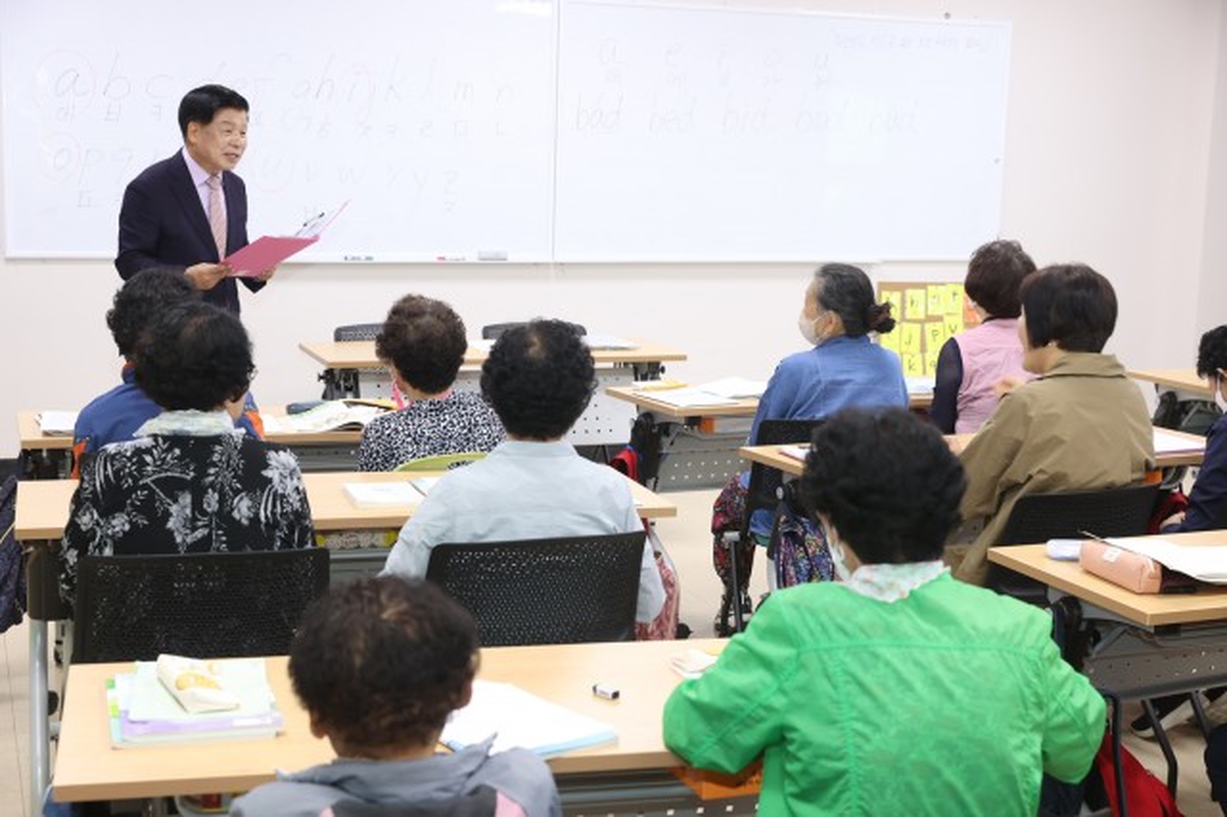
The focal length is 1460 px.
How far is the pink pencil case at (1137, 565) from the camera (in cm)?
285.4
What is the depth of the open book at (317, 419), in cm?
454.5
